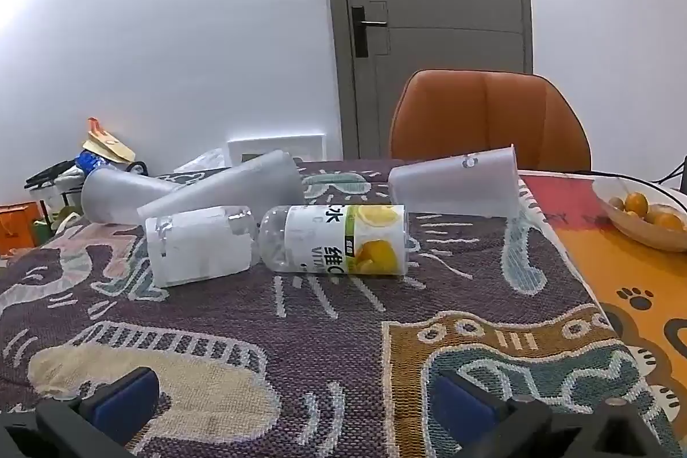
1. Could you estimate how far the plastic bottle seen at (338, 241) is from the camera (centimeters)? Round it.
36
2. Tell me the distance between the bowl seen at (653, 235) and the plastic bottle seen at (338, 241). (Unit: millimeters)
388
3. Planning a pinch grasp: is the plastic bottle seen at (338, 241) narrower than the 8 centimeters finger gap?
Yes.
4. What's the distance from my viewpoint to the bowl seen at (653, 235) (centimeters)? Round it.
37
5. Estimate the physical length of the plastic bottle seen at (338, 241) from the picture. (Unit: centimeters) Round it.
13
